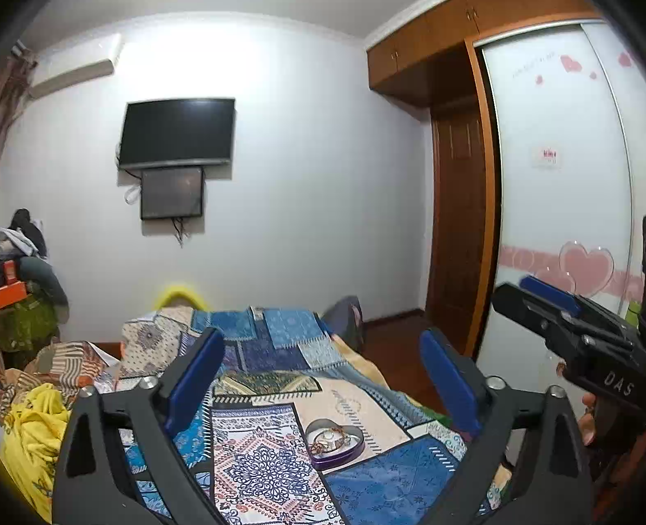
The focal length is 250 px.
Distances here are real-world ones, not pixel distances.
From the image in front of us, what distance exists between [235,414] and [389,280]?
1.880m

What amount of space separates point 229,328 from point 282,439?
606mm

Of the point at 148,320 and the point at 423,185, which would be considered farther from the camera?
the point at 423,185

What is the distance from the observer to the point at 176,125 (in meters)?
1.142

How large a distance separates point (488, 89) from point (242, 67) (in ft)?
5.054

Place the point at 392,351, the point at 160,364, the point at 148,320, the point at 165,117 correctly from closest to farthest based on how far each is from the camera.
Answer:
the point at 160,364 → the point at 148,320 → the point at 165,117 → the point at 392,351

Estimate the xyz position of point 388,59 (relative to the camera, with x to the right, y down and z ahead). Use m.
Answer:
(0.509, -1.562, 1.423)

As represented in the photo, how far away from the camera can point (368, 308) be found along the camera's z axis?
2088mm

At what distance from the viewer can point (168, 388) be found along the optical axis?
0.075 meters

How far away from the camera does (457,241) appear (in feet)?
6.208

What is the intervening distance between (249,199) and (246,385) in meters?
1.249

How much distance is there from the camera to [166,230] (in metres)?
1.309

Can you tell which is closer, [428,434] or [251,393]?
[428,434]

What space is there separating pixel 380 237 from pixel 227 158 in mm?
1300

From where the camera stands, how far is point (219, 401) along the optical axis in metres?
0.429

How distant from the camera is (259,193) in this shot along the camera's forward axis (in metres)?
1.529

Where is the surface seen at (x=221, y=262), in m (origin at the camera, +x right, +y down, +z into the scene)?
(-0.641, -0.001, 1.499)

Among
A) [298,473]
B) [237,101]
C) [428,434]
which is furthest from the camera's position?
[237,101]

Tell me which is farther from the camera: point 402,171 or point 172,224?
point 402,171

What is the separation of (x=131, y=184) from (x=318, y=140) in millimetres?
1287

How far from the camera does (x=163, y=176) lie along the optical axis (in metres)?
1.179

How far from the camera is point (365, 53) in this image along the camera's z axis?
1.635 metres

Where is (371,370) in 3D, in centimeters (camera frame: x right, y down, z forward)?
(15.4, 34.3, 74.3)
